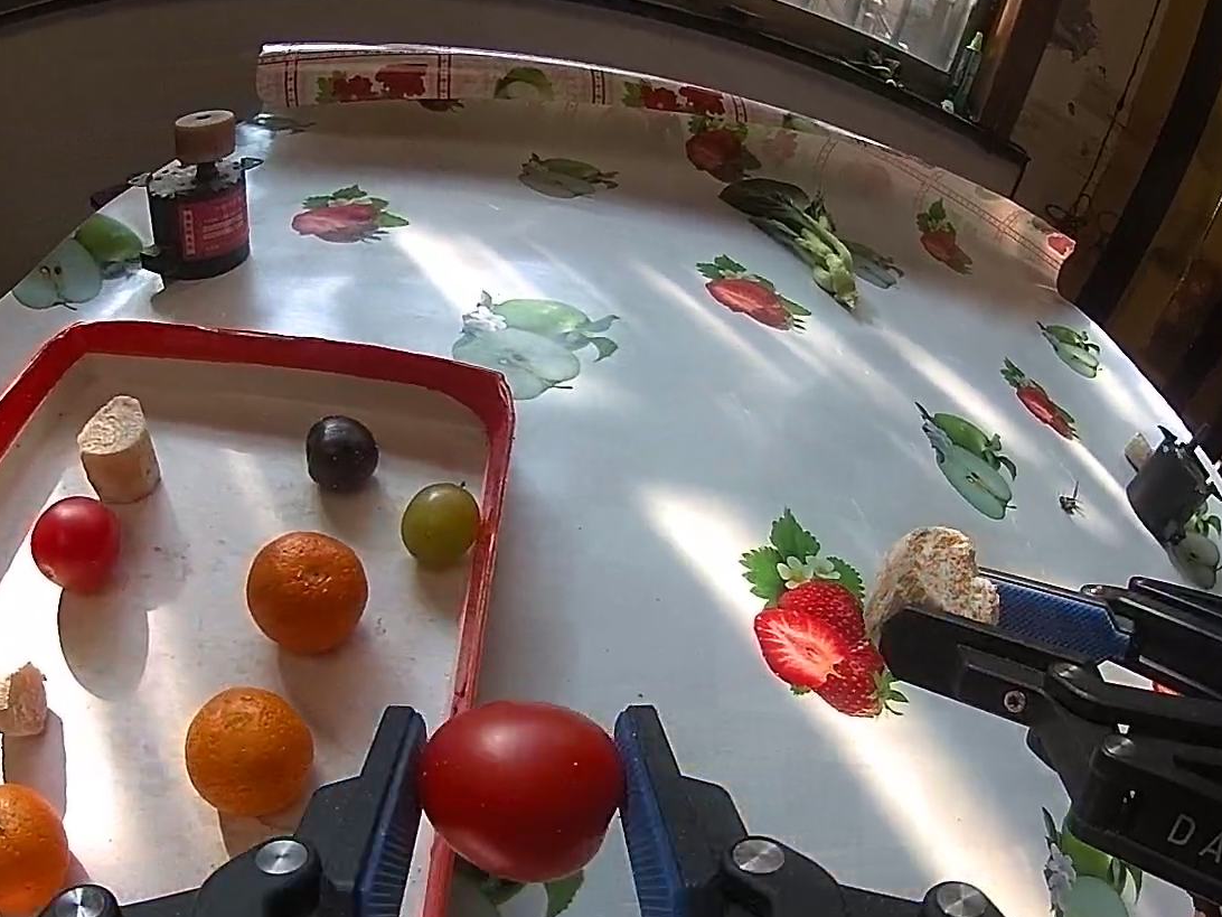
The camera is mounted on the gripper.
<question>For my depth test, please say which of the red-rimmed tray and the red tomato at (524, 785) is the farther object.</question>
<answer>The red-rimmed tray</answer>
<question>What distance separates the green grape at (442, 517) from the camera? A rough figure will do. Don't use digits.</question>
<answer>Two hundred twenty-six millimetres</answer>
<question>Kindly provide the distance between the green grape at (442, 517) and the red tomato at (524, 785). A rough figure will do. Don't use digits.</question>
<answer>One hundred thirty-three millimetres</answer>
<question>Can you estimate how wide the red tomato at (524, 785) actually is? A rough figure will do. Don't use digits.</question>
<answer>Thirty-three millimetres</answer>
